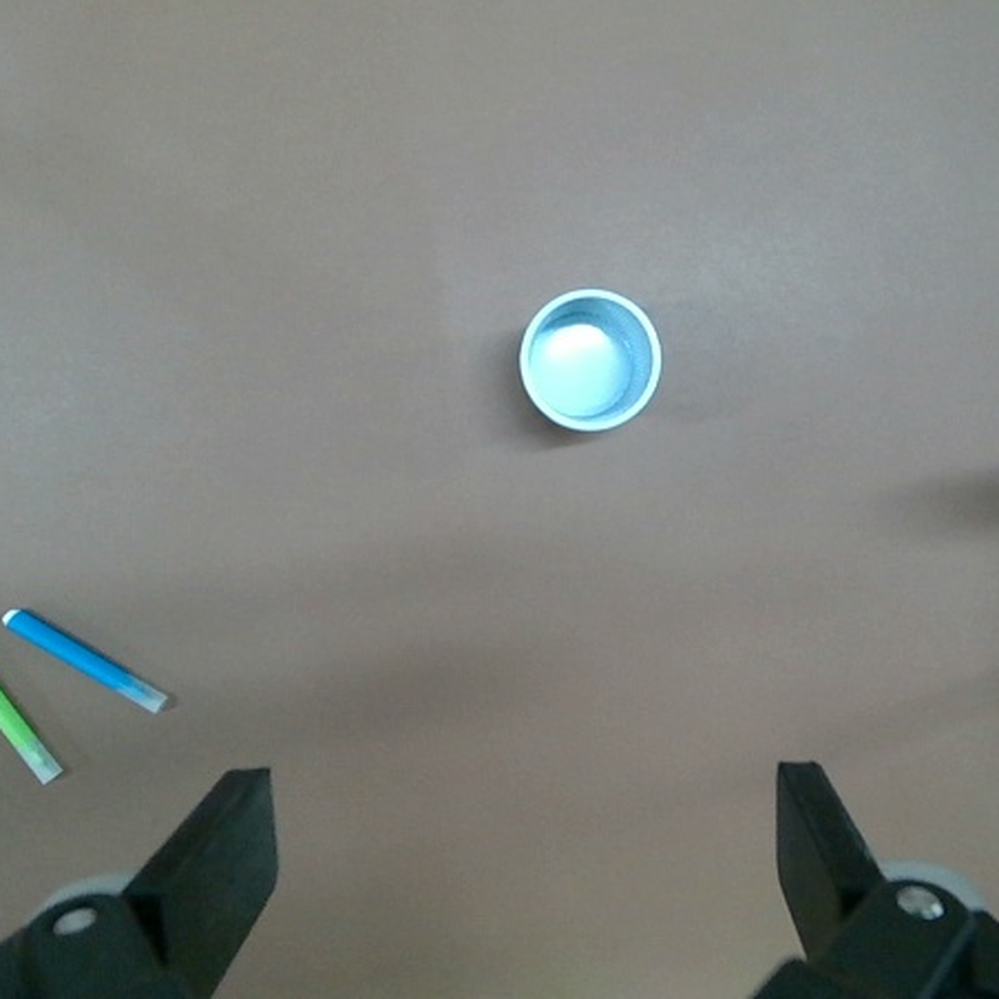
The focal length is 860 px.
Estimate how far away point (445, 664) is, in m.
0.654
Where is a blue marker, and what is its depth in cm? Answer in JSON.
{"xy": [18, 622], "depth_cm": 62.8}
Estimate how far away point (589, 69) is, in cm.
62.2
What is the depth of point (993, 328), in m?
0.648
